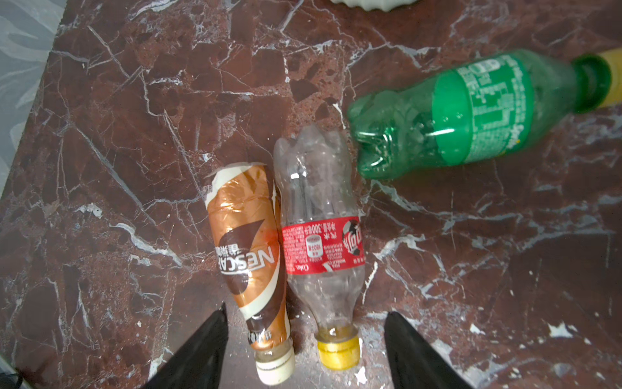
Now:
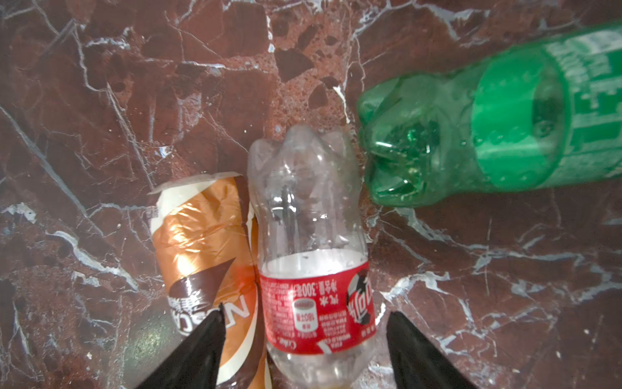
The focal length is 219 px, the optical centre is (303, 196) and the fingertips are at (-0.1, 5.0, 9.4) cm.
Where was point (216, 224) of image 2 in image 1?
[252, 194]
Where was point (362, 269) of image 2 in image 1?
[353, 219]
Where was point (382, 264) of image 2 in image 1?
[373, 231]
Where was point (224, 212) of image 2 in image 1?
[257, 187]
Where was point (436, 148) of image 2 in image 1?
[398, 134]
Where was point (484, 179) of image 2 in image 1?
[430, 153]
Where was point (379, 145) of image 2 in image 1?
[362, 134]
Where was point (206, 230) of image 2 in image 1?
[245, 198]
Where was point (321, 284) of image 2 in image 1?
[324, 225]
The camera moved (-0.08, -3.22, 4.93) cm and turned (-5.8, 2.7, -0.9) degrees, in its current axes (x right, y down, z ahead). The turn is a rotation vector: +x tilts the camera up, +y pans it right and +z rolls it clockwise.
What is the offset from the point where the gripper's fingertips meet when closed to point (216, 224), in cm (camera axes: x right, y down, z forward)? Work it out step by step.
Match in image 1: (252, 194)
Lens distortion: small
With the camera's turn undone = (252, 194) rotated by (5.8, -2.7, 0.9) degrees = (241, 171)
Parallax in y = 171 − 224 = -53 px
Pixels from centre = 171 − 196 = -25 px
Depth = (focal length × move down − pixels from centre × move ahead) ÷ parallax = (219 × (-3.22) − (-25) × 4.93) ÷ (-53) = (-705.18 − (-123.25)) ÷ (-53) = -581.93 ÷ (-53) = 11.0 cm
Right of the camera = (x − centre x) × depth ÷ focal length = (216 − 303) × 11.0 ÷ 219 = -4.4 cm
Down from the camera = (y − centre y) × depth ÷ focal length = (224 − 196) × 11.0 ÷ 219 = 1.4 cm
Offset = (right, down, depth) − fingertips = (-4.4, 1.4, 11.0) − (-0.1, 5.0, 9.4) = (-4.3, -3.6, 1.6) cm
Is that point where the fingertips would close? no
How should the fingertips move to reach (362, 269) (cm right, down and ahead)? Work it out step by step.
Match in image 1: (353, 219)
Lens distortion: small
With the camera's turn undone = (353, 219) rotated by (5.8, -2.7, 0.9) degrees = (342, 197)
Parallax in y = 197 − 269 = -72 px
Pixels from centre = 197 − 196 = 1 px
Depth = (focal length × move down − pixels from centre × move ahead) ÷ parallax = (219 × (-3.22) − 1 × 4.93) ÷ (-72) = (-705.18 − 4.93) ÷ (-72) = -710.11 ÷ (-72) = 9.9 cm
Right of the camera ≈ 2.6 cm
Down from the camera ≈ 3.1 cm
Offset = (right, down, depth) − fingertips = (2.6, 3.1, 9.9) − (-0.1, 5.0, 9.4) = (2.7, -1.9, 0.5) cm
Is that point where the fingertips would close? maybe
